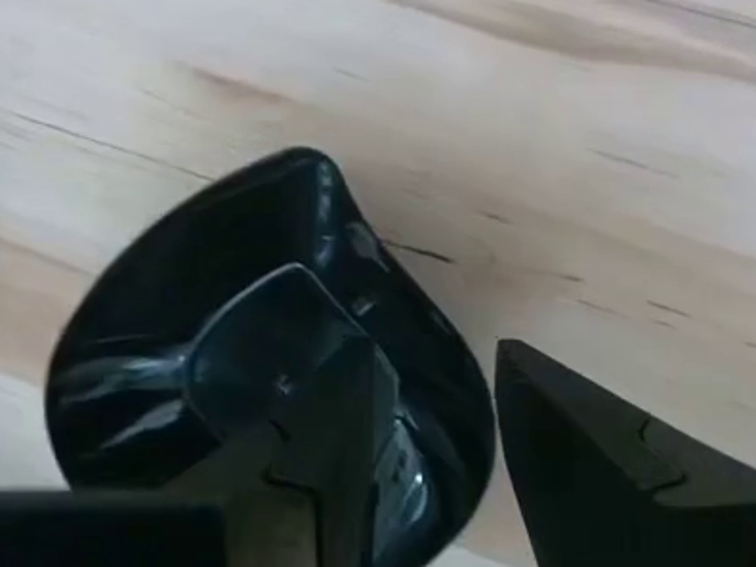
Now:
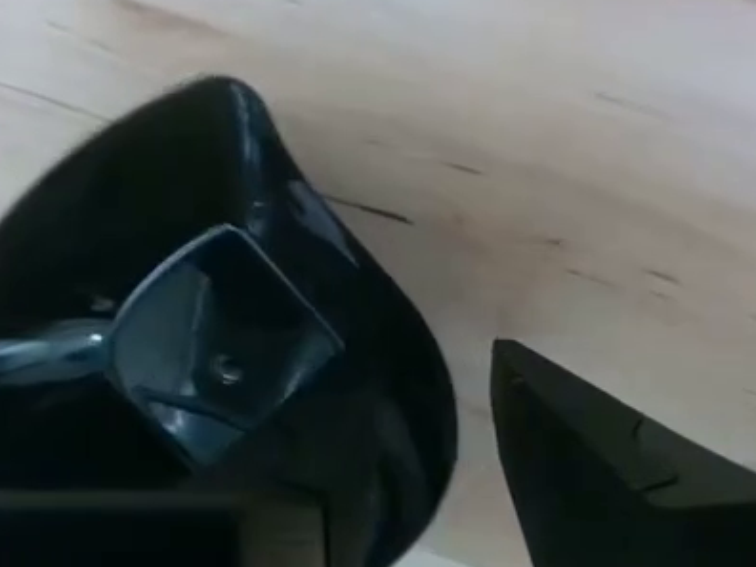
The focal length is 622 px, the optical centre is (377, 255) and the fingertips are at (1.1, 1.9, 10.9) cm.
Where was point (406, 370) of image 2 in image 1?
[449, 386]
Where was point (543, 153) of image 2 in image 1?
[562, 204]
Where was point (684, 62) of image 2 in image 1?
[683, 130]
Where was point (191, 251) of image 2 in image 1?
[263, 285]
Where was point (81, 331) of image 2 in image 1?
[169, 353]
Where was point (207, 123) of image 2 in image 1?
[284, 182]
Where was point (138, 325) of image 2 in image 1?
[213, 348]
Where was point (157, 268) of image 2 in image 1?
[232, 299]
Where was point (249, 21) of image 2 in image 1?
[313, 92]
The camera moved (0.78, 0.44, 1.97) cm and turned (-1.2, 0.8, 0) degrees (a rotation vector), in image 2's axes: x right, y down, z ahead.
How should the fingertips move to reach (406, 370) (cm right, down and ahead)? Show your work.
Match in image 1: (449, 386)
Lens distortion: small
Corrected for the turn = (449, 386) rotated by (1.2, -0.8, 0) degrees = (440, 372)
Disparity in x = 440 - 406 = 34 px
Pixels from centre = 440 - 377 = 63 px
Depth = (focal length * move right - pixels from centre * move ahead) / disparity = (622 * 0.78 - 63 * 1.97) / 34 = (485.16 - 124.11) / 34 = 361.05 / 34 = 10.6 cm
Right of the camera = (x - centre x) * depth / focal length = (406 - 377) * 10.6 / 622 = 0.5 cm
Down from the camera = (y - centre y) * depth / focal length = (370 - 255) * 10.6 / 622 = 2.0 cm
From the fingertips = (right, down, depth) - fingertips = (0.5, 2.0, 10.6) - (1.1, 1.9, 10.9) = (-0.6, 0.1, -0.3) cm
Would closing now pinch that exact spot? yes
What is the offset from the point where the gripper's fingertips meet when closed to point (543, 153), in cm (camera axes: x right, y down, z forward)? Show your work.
Match in image 1: (562, 204)
Lens distortion: small
Corrected for the turn = (562, 204) rotated by (1.2, -0.8, 0) degrees = (553, 191)
Disparity in y = 191 - 153 = 38 px
Pixels from centre = 191 - 255 = -64 px
Depth = (focal length * move down - pixels from centre * move ahead) / disparity = (622 * 0.44 - (-64) * 1.97) / 38 = (273.68 - (-126.08)) / 38 = 399.76 / 38 = 10.5 cm
Right of the camera = (x - centre x) * depth / focal length = (543 - 377) * 10.5 / 622 = 2.8 cm
Down from the camera = (y - centre y) * depth / focal length = (153 - 255) * 10.5 / 622 = -1.7 cm
From the fingertips = (right, down, depth) - fingertips = (2.8, -1.7, 10.5) - (1.1, 1.9, 10.9) = (1.7, -3.6, -0.4) cm
Would closing now pinch that exact spot? no
